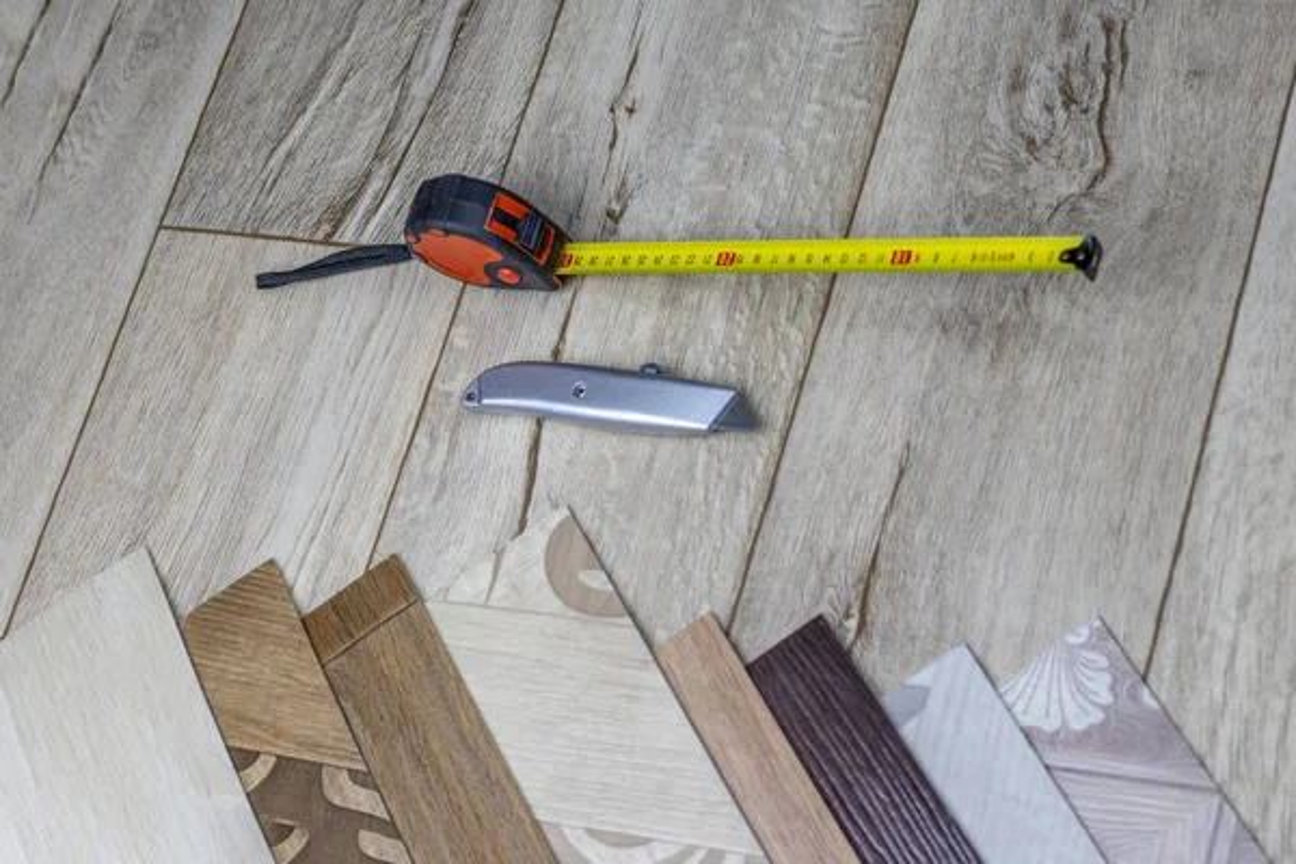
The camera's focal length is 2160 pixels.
Between the tape measure @ <549, 253> and the yellow measuring tape blade @ <824, 255>, the bigger item is the tape measure.
Going straight from the yellow measuring tape blade @ <824, 255> to the tape measure @ <549, 253> covers 17 centimetres.
Along the camera's viewing axis, the yellow measuring tape blade @ <824, 255> is 127 centimetres out.
